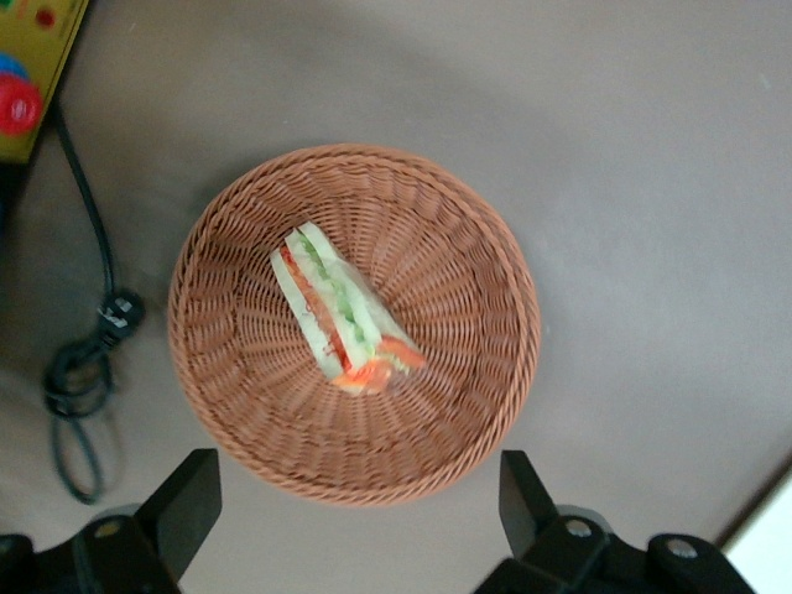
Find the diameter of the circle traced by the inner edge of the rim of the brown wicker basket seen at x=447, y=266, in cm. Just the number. 27
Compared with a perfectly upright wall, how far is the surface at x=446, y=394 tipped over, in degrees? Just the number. 83
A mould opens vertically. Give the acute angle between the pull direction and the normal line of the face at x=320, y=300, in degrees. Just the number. 51
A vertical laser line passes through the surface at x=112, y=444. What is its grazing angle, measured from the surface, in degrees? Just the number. 90
